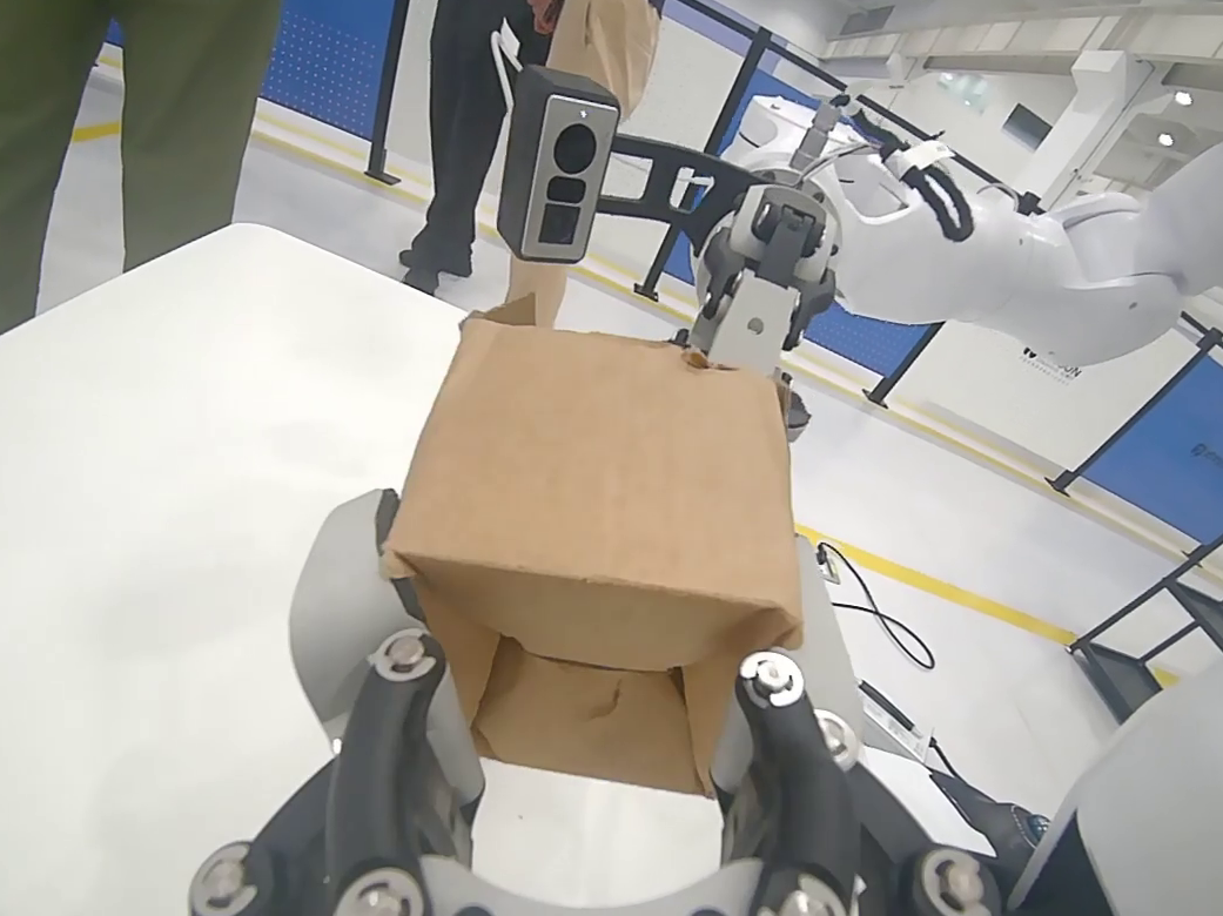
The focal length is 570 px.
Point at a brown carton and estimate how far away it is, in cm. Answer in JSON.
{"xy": [595, 541], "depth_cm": 10.7}
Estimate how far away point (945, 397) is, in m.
3.293
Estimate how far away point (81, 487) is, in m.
0.270
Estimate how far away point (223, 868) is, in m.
0.069
